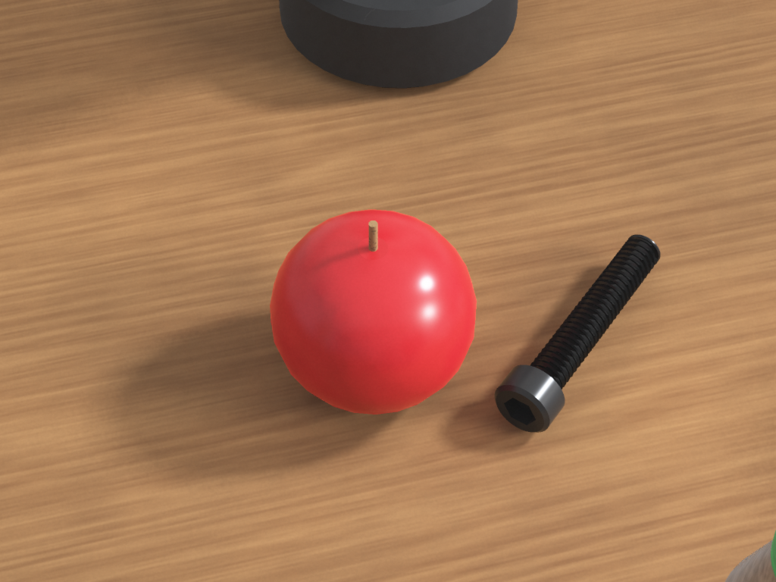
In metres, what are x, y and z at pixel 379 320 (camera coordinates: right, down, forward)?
(-0.002, 0.008, 0.520)

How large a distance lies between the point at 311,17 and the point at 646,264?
0.473 ft

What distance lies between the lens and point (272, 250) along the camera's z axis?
60.2 centimetres

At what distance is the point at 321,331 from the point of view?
1.720 ft

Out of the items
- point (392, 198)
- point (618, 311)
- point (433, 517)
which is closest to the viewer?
point (433, 517)

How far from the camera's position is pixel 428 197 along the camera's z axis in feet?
2.023

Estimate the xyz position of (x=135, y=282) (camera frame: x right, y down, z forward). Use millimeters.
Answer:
(-79, -3, 593)

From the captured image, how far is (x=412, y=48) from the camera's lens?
0.631m

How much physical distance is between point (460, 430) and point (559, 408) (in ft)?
0.099

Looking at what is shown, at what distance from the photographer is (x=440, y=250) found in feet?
1.758

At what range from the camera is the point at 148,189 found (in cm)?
61.9

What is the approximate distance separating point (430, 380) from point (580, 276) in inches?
3.28

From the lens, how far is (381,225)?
0.536 meters

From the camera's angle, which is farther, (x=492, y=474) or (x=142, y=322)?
(x=142, y=322)

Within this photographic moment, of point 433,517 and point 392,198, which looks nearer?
point 433,517

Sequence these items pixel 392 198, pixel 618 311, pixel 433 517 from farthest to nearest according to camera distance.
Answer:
1. pixel 392 198
2. pixel 618 311
3. pixel 433 517

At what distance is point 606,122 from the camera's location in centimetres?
63.9

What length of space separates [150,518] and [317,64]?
18.7 cm

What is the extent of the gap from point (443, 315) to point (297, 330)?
41mm

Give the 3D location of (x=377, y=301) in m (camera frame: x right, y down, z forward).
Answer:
(-0.003, 0.003, 0.521)

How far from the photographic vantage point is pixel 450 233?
606 millimetres

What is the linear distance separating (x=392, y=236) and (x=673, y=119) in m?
0.150

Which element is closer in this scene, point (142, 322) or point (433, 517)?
point (433, 517)
